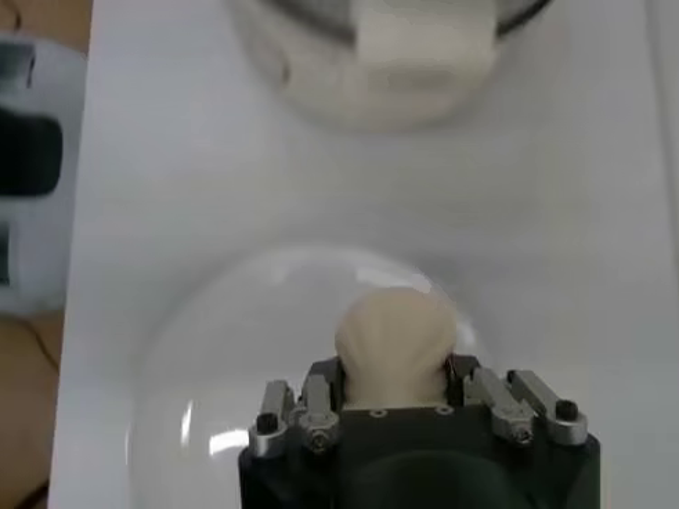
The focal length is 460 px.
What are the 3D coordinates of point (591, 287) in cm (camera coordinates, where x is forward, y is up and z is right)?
(44.6, -3.3, 25.5)

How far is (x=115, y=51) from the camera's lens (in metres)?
0.46

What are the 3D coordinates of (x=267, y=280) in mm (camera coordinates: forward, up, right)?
(410, -23, -63)

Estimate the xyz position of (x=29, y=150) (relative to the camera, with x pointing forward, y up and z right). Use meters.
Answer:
(0.913, 0.198, -0.587)

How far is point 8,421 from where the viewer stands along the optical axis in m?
1.12

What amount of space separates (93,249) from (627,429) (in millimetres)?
529

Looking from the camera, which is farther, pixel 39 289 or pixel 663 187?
pixel 39 289

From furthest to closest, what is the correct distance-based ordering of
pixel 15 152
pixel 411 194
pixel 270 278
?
pixel 15 152 > pixel 411 194 > pixel 270 278

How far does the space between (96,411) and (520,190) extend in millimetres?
443

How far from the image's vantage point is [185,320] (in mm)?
399

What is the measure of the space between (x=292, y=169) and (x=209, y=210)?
87 mm

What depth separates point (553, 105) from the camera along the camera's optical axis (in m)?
0.48

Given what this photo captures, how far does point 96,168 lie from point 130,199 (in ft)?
0.14

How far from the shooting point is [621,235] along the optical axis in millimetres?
458

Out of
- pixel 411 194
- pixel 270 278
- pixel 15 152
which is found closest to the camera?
pixel 270 278

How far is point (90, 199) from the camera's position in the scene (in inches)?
16.95

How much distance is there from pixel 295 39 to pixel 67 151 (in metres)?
0.80

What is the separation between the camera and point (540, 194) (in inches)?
18.17

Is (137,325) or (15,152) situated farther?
(15,152)

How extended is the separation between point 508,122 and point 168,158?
34.4 cm

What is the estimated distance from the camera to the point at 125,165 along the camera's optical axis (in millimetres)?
439

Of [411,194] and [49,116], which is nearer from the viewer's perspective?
[411,194]

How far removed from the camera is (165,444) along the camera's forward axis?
385 mm
